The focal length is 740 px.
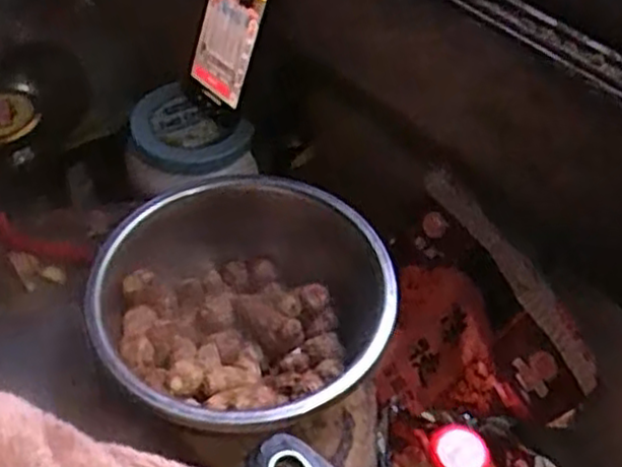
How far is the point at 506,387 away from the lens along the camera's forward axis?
0.55m

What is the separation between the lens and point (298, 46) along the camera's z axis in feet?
2.10

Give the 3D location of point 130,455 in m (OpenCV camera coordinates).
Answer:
(-0.096, 0.118, 0.394)

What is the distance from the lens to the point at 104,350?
0.49 m

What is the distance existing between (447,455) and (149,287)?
0.869 feet

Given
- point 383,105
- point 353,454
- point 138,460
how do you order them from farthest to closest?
point 383,105 > point 353,454 > point 138,460

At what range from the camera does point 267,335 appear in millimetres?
552

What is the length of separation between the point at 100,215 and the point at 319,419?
0.958 feet

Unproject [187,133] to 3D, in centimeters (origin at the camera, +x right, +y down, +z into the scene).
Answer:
(-11.6, -9.4, 69.6)

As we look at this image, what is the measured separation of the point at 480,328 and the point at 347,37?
0.840 feet

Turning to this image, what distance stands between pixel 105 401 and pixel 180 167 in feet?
0.75

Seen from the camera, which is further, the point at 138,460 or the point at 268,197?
the point at 268,197

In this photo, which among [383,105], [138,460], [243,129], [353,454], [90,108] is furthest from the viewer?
[90,108]

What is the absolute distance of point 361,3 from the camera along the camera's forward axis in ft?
1.92

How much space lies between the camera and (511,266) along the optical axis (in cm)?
55.0

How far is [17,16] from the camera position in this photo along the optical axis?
36.84 inches

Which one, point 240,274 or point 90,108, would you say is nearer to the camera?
point 240,274

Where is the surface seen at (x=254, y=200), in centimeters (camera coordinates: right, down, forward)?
(-4.5, -2.6, 59.0)

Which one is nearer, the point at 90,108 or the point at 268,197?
the point at 268,197

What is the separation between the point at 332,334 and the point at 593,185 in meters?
0.22

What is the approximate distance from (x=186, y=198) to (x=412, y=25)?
217 mm

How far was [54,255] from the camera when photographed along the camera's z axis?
64.9 centimetres

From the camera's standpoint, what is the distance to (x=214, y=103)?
71.5 cm
